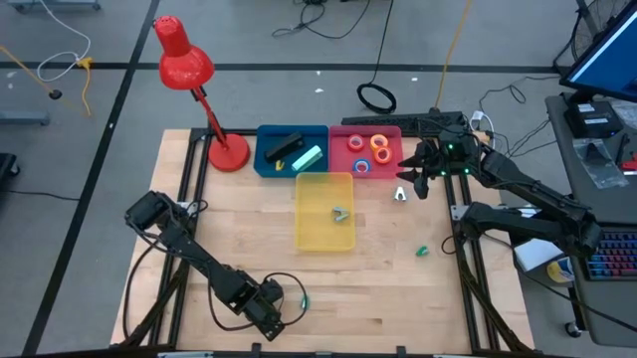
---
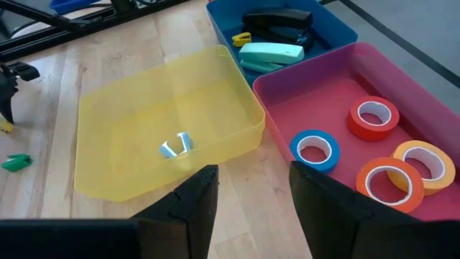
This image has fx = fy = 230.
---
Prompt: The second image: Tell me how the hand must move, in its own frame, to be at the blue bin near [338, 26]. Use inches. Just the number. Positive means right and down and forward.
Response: [+6.5, -3.3, +12.7]

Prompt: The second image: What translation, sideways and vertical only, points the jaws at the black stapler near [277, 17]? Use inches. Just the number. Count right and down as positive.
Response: [+2.9, -4.0]

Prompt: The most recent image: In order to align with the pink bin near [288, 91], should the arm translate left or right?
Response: right

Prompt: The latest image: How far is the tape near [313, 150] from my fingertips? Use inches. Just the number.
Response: 9.5

